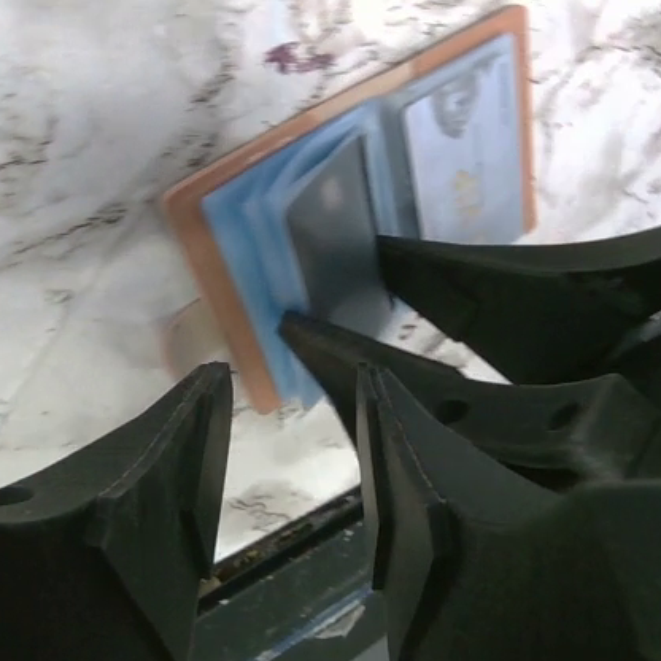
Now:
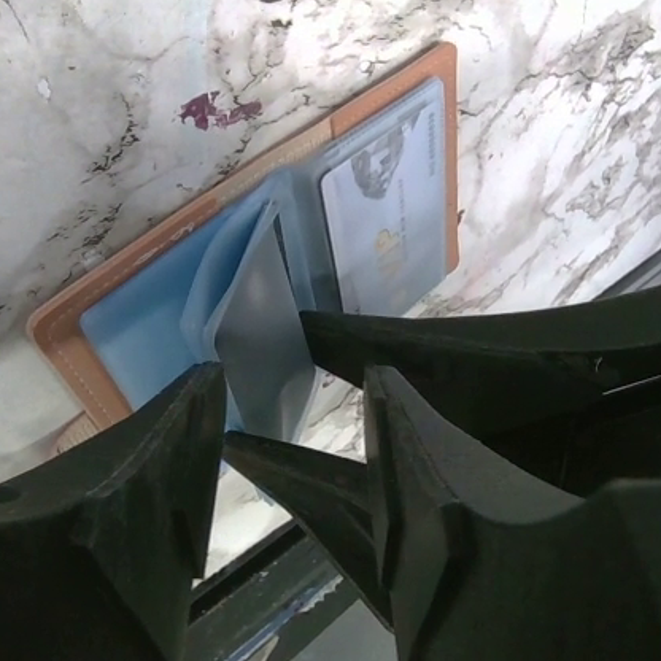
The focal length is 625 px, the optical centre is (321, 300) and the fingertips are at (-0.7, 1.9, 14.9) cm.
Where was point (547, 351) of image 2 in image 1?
[574, 272]
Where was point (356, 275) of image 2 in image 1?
[435, 209]
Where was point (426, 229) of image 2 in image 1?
[502, 179]
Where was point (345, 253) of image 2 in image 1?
[423, 185]
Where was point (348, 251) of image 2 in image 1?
[426, 184]
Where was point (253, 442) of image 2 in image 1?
[320, 327]
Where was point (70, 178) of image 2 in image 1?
[178, 106]
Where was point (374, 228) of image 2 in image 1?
[451, 166]
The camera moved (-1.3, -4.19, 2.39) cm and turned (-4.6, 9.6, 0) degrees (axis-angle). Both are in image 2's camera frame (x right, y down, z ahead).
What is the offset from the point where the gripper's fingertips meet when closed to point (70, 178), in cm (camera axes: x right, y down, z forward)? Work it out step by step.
Same point in image 1: (178, 106)
Lens distortion: small
Without the rotation = (178, 106) rotated by (4.6, -9.6, 0) degrees = (56, 37)
Disparity in y = 37 - 178 = -141 px
Pixels from centre = 37 - 300 = -263 px
Depth = (focal length * move down - pixels from centre * move ahead) / disparity = (625 * (-4.19) - (-263) * 2.39) / (-141) = (-2618.75 - (-628.57)) / (-141) = -1990.18 / (-141) = 14.1 cm
Right of the camera = (x - centre x) * depth / focal length = (70 - 321) * 14.1 / 625 = -5.7 cm
Down from the camera = (y - centre y) * depth / focal length = (178 - 300) * 14.1 / 625 = -2.8 cm
From the fingertips = (right, down, depth) - fingertips = (-5.7, -2.8, 14.1) - (-0.7, 1.9, 14.9) = (-5.0, -4.7, -0.8) cm
Between the fingers? no
